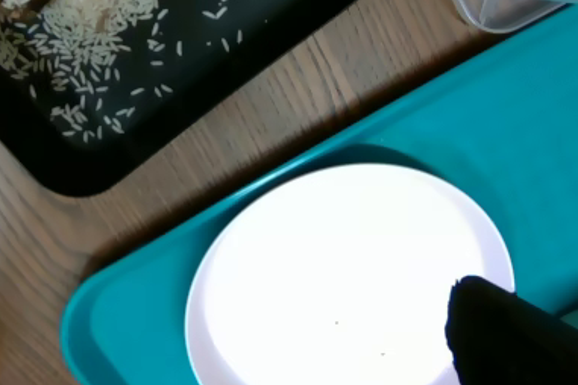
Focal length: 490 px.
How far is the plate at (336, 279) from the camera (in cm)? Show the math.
Physical size ≈ 18.8 cm
Edges: (193, 278), (513, 278)
Size in the image = 513 - 193 = 320 px
Depth = focal length · physical size / size in the image = 490 · 18.8 / 320 = 28.8 cm
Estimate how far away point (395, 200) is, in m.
0.278
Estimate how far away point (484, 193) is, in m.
0.283
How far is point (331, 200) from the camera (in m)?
0.276
